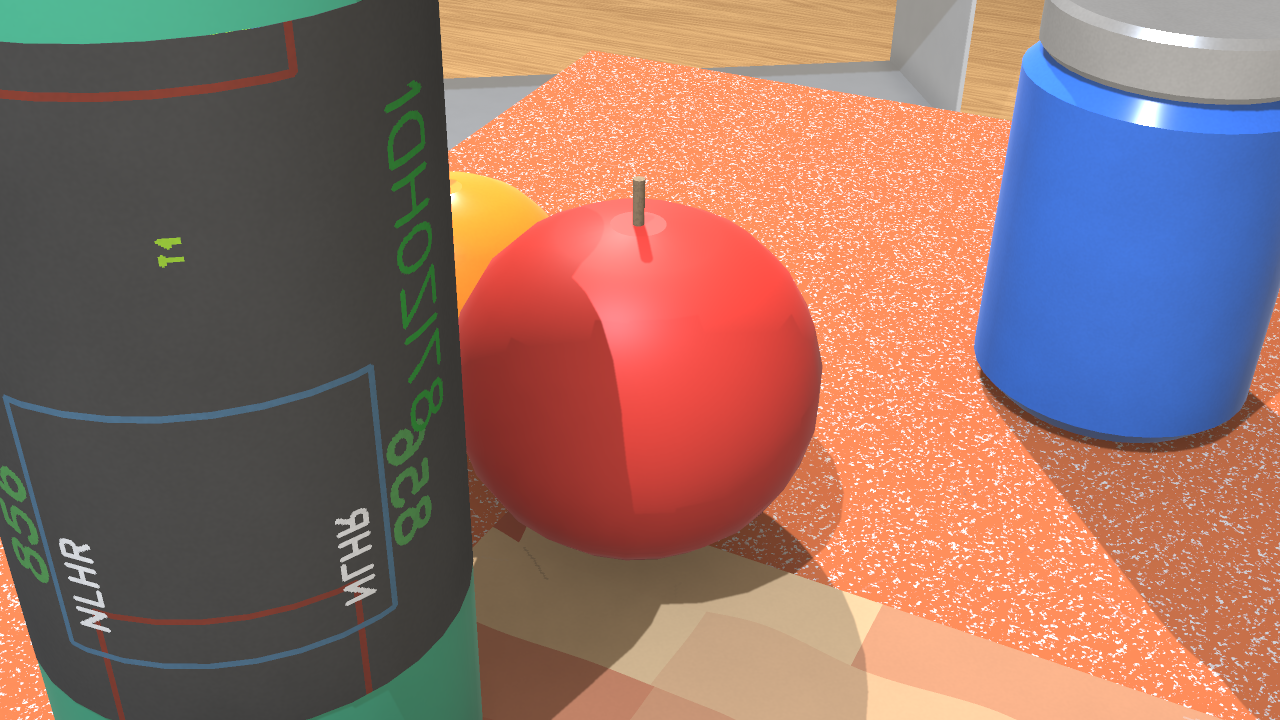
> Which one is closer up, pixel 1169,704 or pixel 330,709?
Pixel 330,709
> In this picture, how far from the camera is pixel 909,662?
28.4 centimeters
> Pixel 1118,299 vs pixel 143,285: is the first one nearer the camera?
No
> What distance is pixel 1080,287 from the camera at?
33.3 centimeters
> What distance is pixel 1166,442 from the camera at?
35.6 centimeters
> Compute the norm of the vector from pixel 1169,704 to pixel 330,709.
16.6 centimeters
